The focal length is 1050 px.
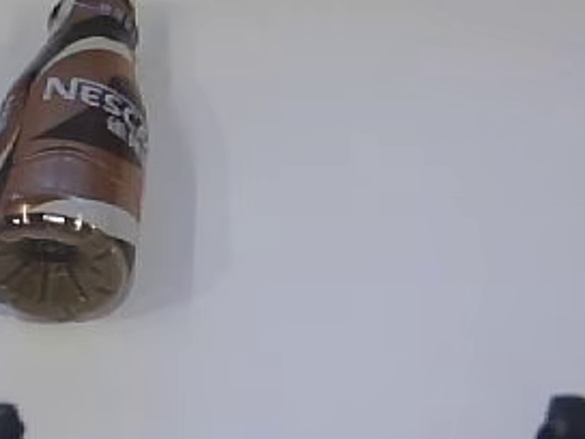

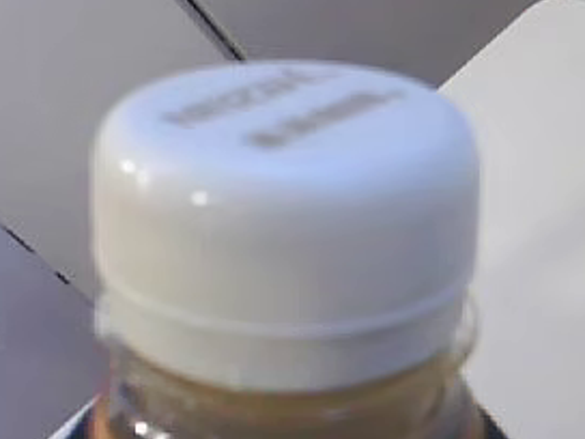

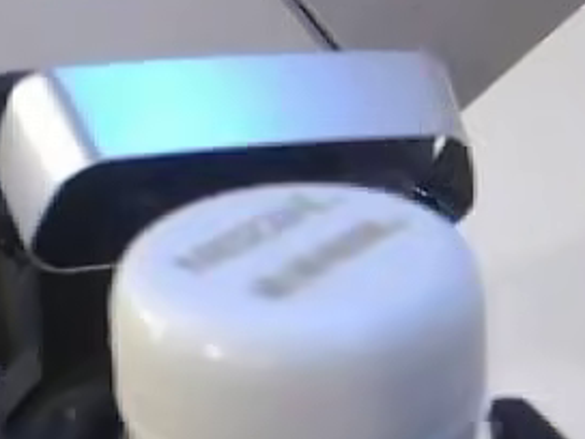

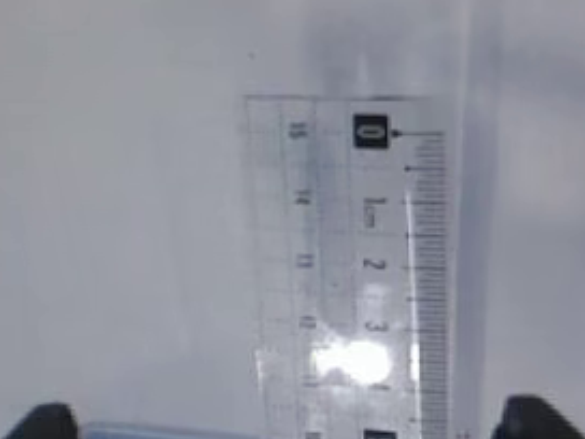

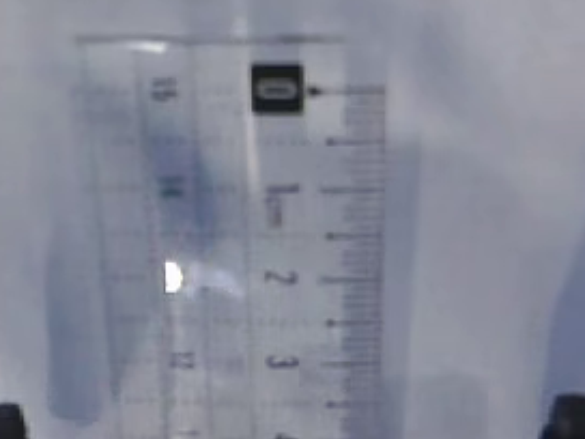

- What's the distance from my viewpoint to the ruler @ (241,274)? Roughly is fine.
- Depth: 0.11 metres.
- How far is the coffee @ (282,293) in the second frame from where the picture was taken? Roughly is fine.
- Roughly 0.08 metres from the viewpoint.
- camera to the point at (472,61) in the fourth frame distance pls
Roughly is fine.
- The point at (472,61) in the fourth frame sits about 0.16 metres away.
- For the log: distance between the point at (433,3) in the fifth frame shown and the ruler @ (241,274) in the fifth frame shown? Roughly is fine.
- I get 0.04 metres.
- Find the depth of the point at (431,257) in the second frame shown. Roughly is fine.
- Depth: 0.08 metres.
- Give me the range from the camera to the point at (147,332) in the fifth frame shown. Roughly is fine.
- Roughly 0.11 metres from the viewpoint.
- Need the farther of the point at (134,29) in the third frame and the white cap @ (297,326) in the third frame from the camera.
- The point at (134,29) in the third frame, by depth.
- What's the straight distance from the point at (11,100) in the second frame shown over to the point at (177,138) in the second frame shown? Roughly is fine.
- Estimated: 1.36 metres.
